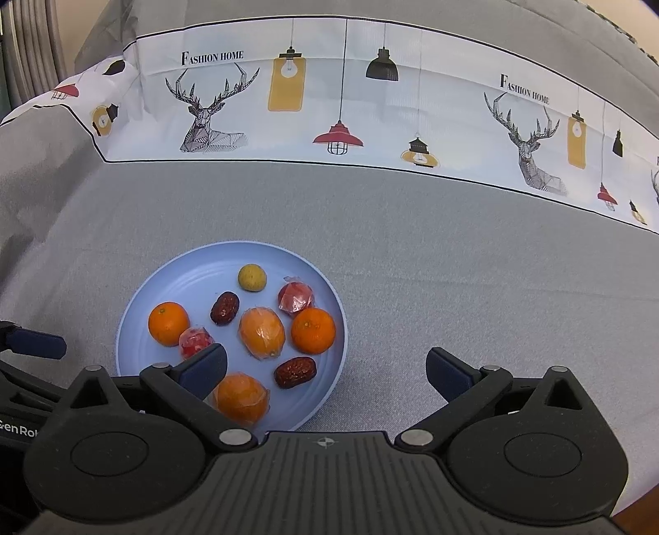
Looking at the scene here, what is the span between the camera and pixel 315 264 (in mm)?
321

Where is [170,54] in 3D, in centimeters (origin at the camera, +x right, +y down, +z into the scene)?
(-30.6, -43.6, 43.5)

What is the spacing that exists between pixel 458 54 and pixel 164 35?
569 millimetres

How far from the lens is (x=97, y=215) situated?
0.36 m

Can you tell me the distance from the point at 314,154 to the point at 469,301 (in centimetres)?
32.0

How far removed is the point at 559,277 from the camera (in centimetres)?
32.2

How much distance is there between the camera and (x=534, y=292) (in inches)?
12.03

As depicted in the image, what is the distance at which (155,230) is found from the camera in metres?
0.34

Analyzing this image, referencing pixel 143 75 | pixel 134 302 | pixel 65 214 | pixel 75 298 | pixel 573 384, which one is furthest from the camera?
pixel 143 75

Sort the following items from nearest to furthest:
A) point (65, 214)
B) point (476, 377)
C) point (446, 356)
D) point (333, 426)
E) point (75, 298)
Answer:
point (476, 377), point (446, 356), point (333, 426), point (75, 298), point (65, 214)

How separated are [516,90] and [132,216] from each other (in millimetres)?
703

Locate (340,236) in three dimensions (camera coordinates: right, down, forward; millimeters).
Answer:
(17, -43, 348)

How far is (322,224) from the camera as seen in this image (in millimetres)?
361

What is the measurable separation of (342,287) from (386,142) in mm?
306

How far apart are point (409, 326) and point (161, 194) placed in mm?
370

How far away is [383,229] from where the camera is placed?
1.179 feet

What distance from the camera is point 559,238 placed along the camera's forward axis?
37.4 cm

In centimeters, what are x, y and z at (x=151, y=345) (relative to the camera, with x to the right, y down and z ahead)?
(-15.5, 6.4, 24.1)

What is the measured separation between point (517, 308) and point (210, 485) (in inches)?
13.35

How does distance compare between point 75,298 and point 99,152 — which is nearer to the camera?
point 75,298

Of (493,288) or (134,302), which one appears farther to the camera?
(493,288)

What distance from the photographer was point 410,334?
0.884 ft

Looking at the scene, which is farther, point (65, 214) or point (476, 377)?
point (65, 214)
